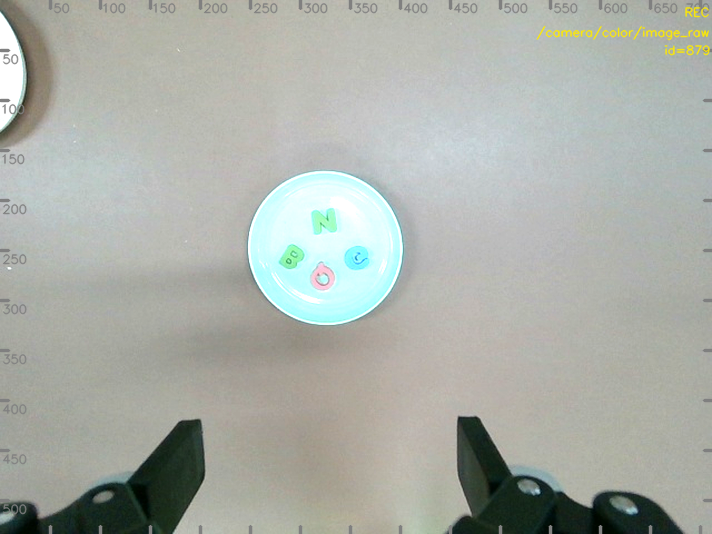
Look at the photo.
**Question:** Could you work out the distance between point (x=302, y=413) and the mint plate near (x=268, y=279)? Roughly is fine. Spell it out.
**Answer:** Twenty centimetres

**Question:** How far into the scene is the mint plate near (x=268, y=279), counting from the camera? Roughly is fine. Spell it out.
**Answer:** Fifty-seven centimetres

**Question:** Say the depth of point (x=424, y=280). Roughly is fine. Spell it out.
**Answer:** Fifty-eight centimetres

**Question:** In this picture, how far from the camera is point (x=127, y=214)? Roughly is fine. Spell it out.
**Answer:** Fifty-eight centimetres

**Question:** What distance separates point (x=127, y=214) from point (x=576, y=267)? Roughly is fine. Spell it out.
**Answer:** Sixty-one centimetres

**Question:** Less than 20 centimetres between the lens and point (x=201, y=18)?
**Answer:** Nope

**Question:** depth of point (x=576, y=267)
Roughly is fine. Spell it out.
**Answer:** Fifty-seven centimetres

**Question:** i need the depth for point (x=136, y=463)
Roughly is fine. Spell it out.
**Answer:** Sixty-three centimetres

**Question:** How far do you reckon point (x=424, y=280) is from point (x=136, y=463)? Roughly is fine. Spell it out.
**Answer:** Fifty centimetres

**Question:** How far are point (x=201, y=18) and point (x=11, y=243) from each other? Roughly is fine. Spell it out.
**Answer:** Forty centimetres

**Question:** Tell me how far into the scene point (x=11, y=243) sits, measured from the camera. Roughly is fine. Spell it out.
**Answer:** Fifty-nine centimetres

